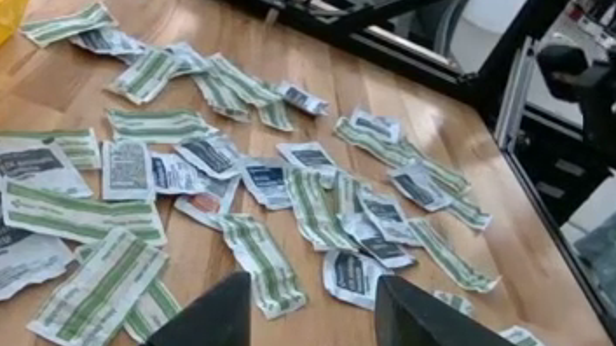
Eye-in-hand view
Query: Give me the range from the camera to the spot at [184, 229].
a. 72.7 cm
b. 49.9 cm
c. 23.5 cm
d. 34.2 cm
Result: d
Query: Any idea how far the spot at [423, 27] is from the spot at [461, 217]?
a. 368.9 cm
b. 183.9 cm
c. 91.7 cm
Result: b
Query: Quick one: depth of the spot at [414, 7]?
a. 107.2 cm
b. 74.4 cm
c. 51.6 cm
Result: b
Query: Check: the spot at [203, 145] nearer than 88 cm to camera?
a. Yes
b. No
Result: a
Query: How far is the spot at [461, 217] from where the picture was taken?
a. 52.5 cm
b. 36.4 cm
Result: a
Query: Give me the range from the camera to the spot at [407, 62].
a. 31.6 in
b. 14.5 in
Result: a
